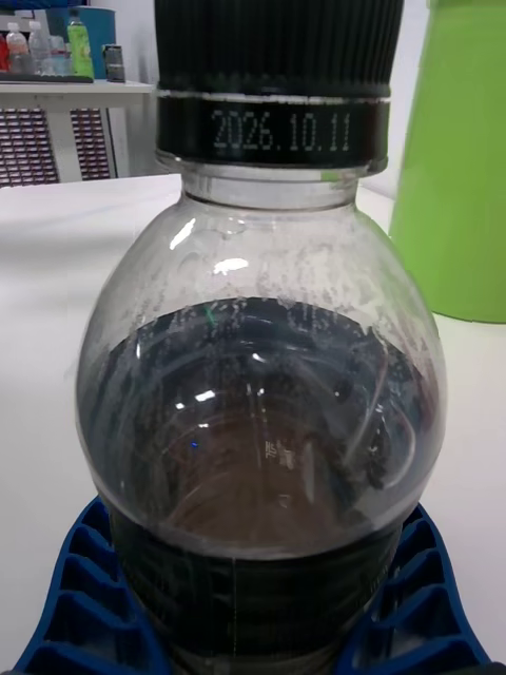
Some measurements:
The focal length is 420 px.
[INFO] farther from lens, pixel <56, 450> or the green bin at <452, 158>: The green bin at <452, 158>
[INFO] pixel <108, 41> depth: 1387 mm
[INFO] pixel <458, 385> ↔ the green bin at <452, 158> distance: 169 mm
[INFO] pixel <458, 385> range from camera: 281 mm
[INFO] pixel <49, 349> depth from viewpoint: 303 mm
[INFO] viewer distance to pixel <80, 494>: 203 mm
